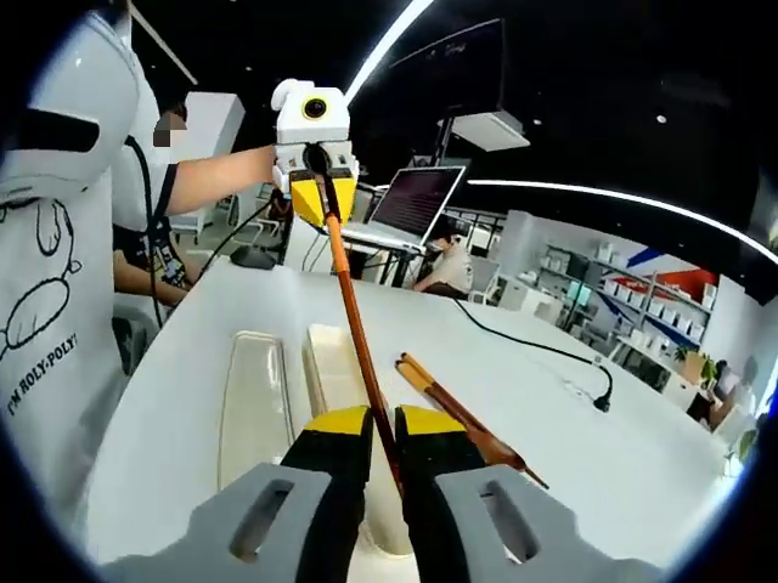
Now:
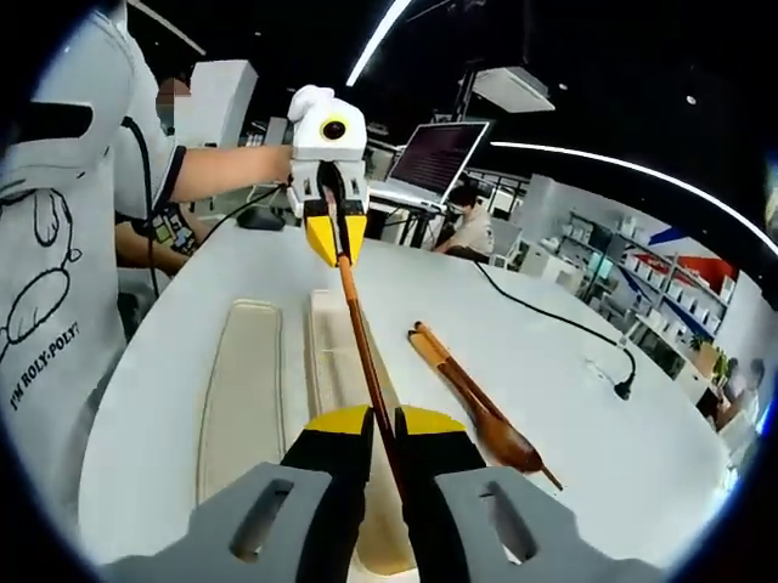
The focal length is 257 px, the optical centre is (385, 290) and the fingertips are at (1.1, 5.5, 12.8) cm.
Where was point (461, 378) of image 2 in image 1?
[446, 399]
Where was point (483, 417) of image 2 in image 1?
[468, 429]
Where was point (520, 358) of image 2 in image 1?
[500, 382]
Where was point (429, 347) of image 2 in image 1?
[415, 374]
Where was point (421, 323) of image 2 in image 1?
[406, 354]
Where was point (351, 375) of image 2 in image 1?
[349, 397]
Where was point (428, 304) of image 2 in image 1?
[412, 338]
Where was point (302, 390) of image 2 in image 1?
[307, 414]
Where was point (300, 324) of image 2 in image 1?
[300, 354]
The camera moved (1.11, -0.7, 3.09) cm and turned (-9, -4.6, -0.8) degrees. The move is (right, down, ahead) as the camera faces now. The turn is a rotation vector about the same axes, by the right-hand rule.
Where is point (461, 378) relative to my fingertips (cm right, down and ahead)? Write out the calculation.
Same point in image 1: (446, 399)
Lens distortion: too large to triangulate
Estimated depth ~ 20.7 cm
Right of the camera ~ 6.6 cm
Down from the camera ~ 7.6 cm
From the fingertips = (right, down, depth) - fingertips = (6.6, 7.6, 20.7) - (1.1, 5.5, 12.8) = (5.5, 2.1, 7.9) cm
Between the fingers? no
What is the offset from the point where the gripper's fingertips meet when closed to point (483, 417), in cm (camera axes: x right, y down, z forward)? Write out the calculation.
Same point in image 1: (468, 429)
Lens distortion: too large to triangulate
Estimated depth ~ 17.4 cm
Right of the camera ~ 7.7 cm
Down from the camera ~ 10.0 cm
From the fingertips = (right, down, depth) - fingertips = (7.7, 10.0, 17.4) - (1.1, 5.5, 12.8) = (6.6, 4.5, 4.6) cm
Between the fingers? no
